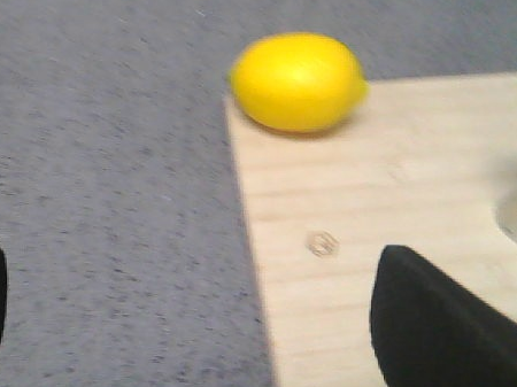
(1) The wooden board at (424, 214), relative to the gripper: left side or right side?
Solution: Right
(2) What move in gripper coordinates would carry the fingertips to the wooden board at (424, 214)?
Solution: Right: 144 mm; down: 104 mm; forward: 208 mm
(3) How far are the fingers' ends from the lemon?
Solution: 250 mm
